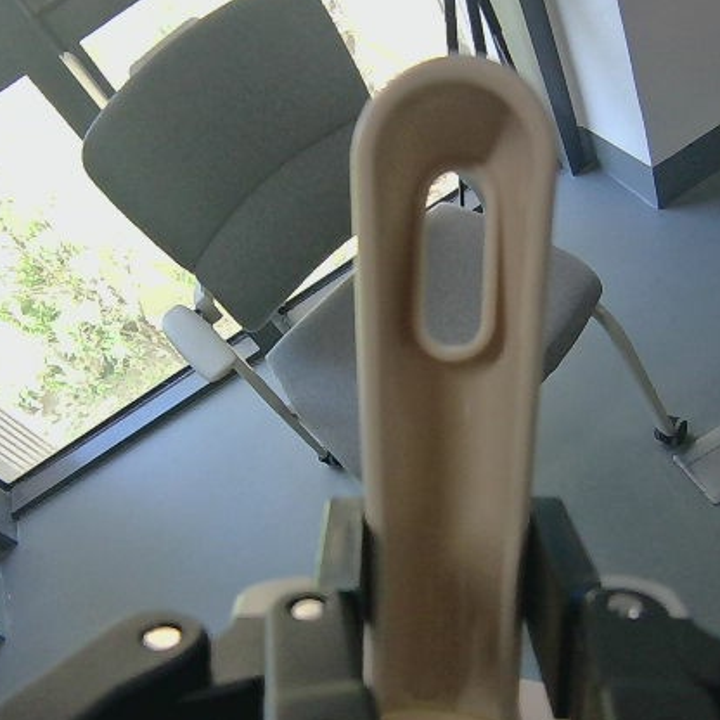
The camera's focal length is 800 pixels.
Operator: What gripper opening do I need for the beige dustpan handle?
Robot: About 29 millimetres.
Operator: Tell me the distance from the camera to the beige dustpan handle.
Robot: Maybe 138 millimetres.
